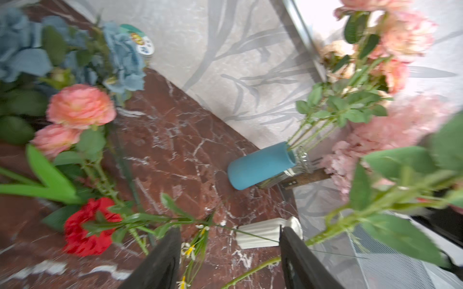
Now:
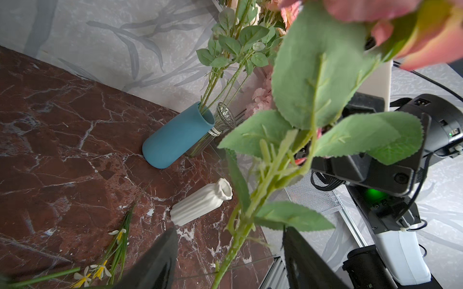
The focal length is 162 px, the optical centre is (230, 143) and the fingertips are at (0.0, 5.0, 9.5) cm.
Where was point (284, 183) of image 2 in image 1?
[406, 209]
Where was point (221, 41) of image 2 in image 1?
[329, 99]
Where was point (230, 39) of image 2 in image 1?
[338, 98]
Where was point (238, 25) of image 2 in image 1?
[347, 89]
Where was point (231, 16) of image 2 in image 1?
[344, 83]
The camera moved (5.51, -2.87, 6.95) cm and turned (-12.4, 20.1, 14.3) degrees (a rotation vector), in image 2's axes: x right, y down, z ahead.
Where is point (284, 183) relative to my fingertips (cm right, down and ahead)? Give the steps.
Same point in image 1: (406, 209)
Lens distortion: small, but non-square pixels can throw off triangulation
Estimated depth ≈ 8.0 cm
Right of the camera = (x - centre x) × depth / focal length = (284 - 230) × 8.0 / 162 = 2.7 cm
Down from the camera = (y - centre y) × depth / focal length = (183 - 143) × 8.0 / 162 = 2.0 cm
Offset = (right, down, depth) - fingertips = (2.7, 2.0, 8.0) - (0.0, 5.0, 9.5) = (2.7, -3.0, -1.5) cm
Between the fingers? no
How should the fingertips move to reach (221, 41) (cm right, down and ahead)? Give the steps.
Same point in image 1: (329, 99)
Lens distortion: small
Without the rotation = (329, 99) rotated by (12.4, -20.1, -14.3) degrees = (251, 51)
Parallax in x = 251 - 221 = 30 px
Pixels from centre = 251 - 230 = 21 px
Depth = (focal length × move right - pixels from centre × move ahead) / parallax = (162 × 5.51 - 21 × 6.95) / 30 = (892.62 - 145.95) / 30 = 746.67 / 30 = 24.9 cm
Right of the camera ≈ -1.3 cm
Down from the camera ≈ -14.8 cm
Offset = (right, down, depth) - fingertips = (-1.3, -14.8, 24.9) - (0.0, 5.0, 9.5) = (-1.3, -19.8, 15.4) cm
Between the fingers? no
